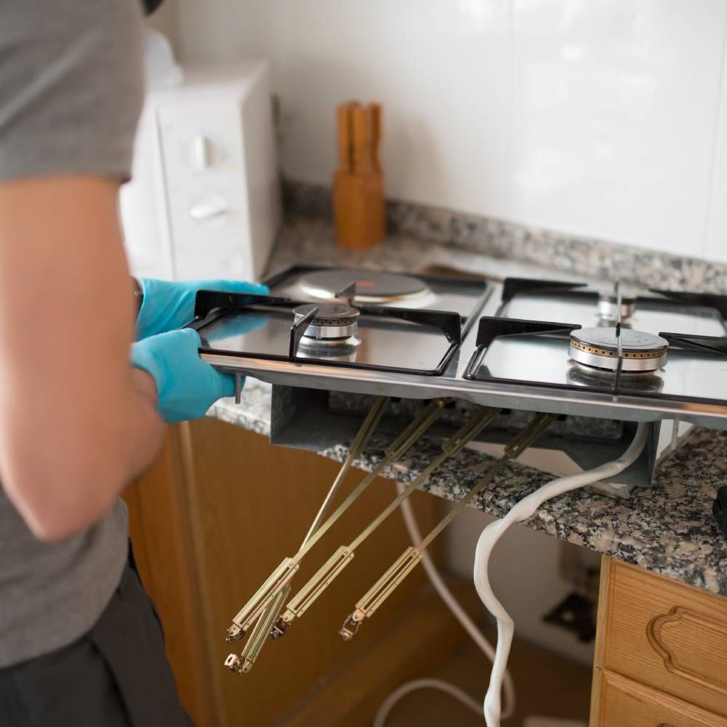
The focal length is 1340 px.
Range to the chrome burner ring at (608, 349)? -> ~1.58 m.
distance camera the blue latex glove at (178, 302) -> ~1.85 m.
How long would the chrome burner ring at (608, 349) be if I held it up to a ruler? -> ~0.11 m.
